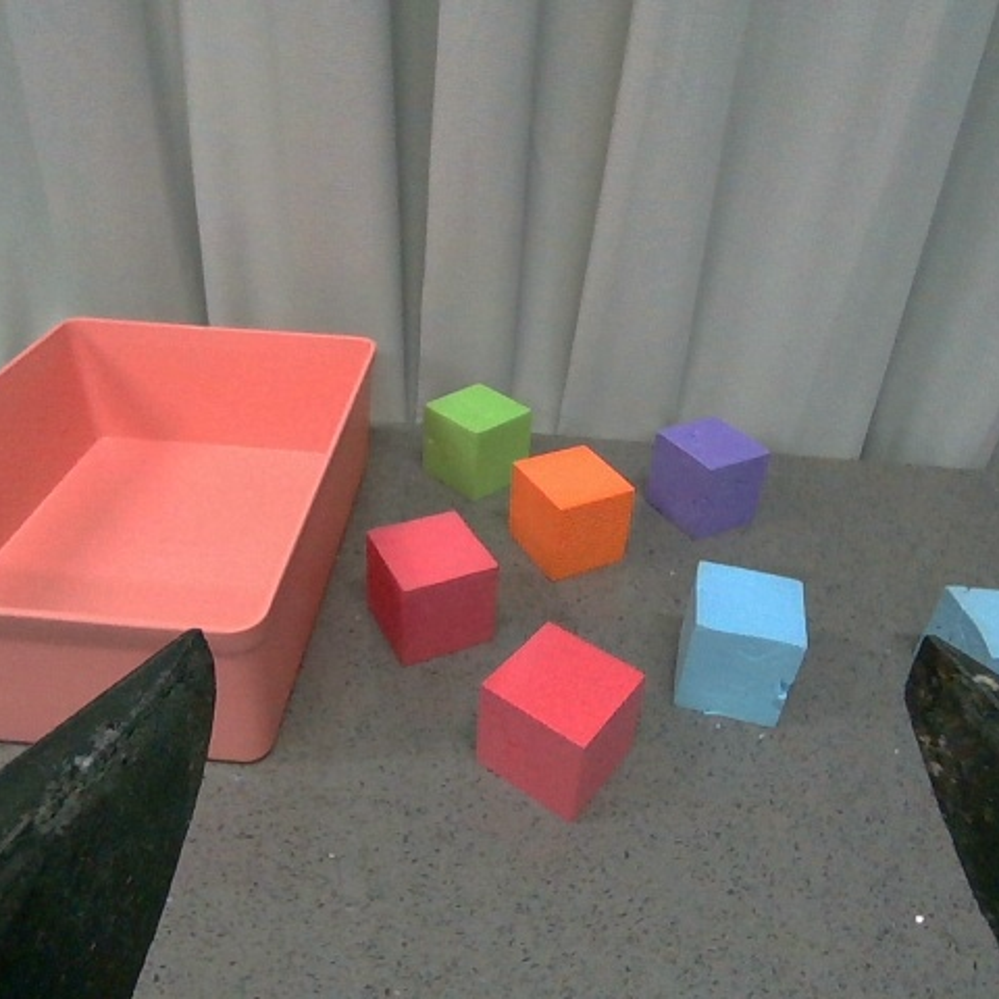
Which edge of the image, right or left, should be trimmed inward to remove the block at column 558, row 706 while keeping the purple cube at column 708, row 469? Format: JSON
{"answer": "left"}
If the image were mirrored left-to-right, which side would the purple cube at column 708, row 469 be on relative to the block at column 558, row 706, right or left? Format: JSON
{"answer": "left"}
